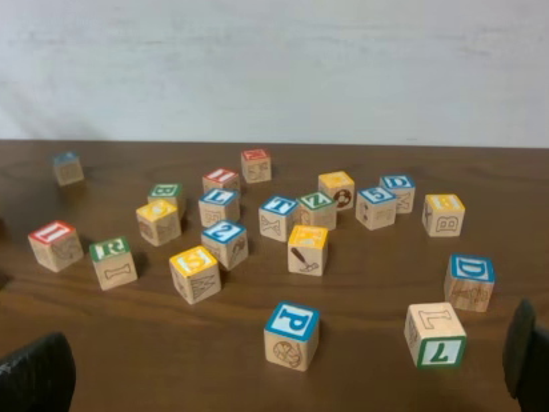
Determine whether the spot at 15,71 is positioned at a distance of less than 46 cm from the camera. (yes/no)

no

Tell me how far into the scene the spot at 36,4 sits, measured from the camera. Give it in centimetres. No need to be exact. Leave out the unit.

57

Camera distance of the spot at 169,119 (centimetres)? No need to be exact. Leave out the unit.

63

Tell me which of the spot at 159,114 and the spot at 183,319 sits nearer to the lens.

spot at 183,319

